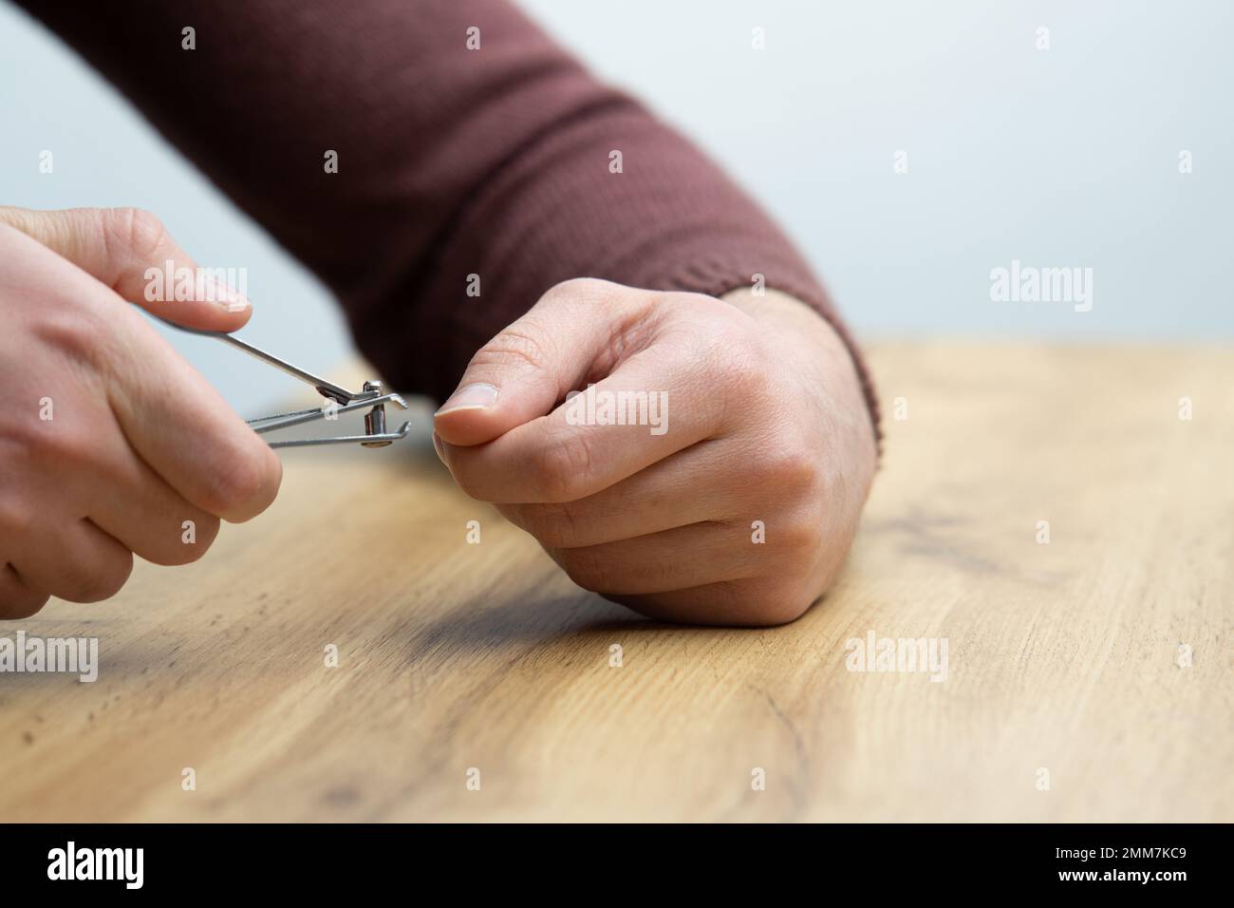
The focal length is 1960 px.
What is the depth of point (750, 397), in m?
0.470
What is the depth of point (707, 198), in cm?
62.1
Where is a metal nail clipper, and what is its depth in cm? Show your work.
Position in the image: (322, 411)
Opposite edges: (157, 317), (403, 436)
Size in pixels = sqrt((403 - 157)^2 + (436 - 317)^2) = 273 px
Actual size ≈ 6.6 cm
Distance from the camera = focal length * actual size / size in pixels = 1960 * 6.6 / 273 = 47.4 cm
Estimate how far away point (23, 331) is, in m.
0.423
